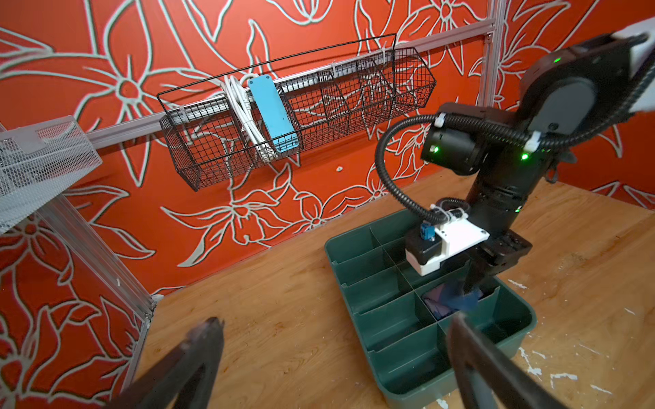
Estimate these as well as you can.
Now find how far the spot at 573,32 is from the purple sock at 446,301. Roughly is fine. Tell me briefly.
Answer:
Around 71 cm, point to point.
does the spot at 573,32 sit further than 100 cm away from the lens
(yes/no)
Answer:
No
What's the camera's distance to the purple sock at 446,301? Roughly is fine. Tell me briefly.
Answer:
Maybe 38 cm.
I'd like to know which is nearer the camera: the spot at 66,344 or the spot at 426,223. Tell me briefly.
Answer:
Should be the spot at 426,223.
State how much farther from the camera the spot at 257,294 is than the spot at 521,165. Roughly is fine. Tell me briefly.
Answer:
Around 31 cm deeper.
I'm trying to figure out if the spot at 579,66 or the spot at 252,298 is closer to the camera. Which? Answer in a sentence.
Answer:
It's the spot at 579,66.
